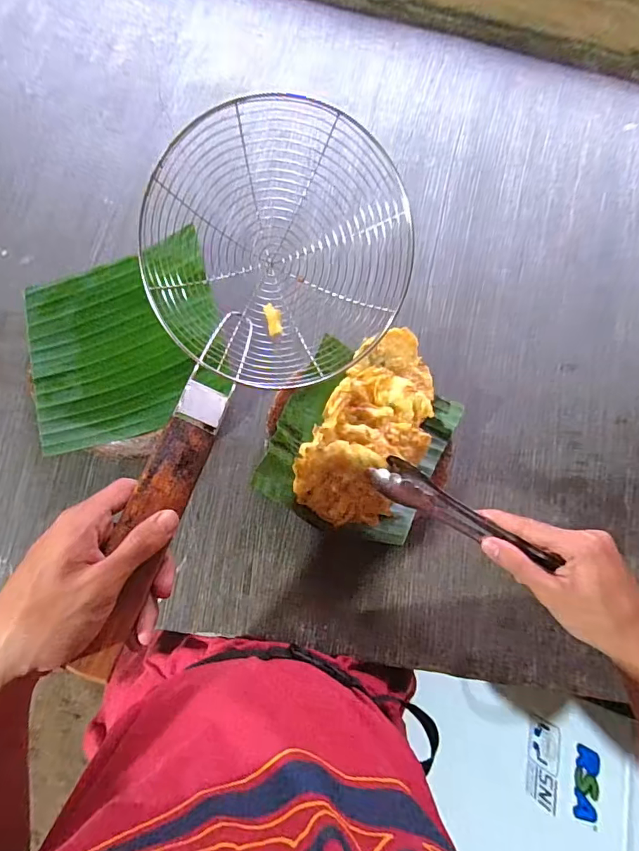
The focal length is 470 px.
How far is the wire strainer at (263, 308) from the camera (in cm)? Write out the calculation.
Edge pixels: (200, 114), (111, 669)
True size ≈ 41.5 cm
Size in the image = sqrt((200 - 111)^2 + (669 - 114)^2) = 562 px
Distance = focal length * true size / size in the image = 470 * 41.5 / 562 = 34.7 cm
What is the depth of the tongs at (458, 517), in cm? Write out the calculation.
Edge pixels: (380, 468), (551, 574)
True size ≈ 17.8 cm
Size in the image = sqrt((551 - 380)^2 + (574 - 468)^2) = 201 px
Distance = focal length * true size / size in the image = 470 * 17.8 / 201 = 41.6 cm
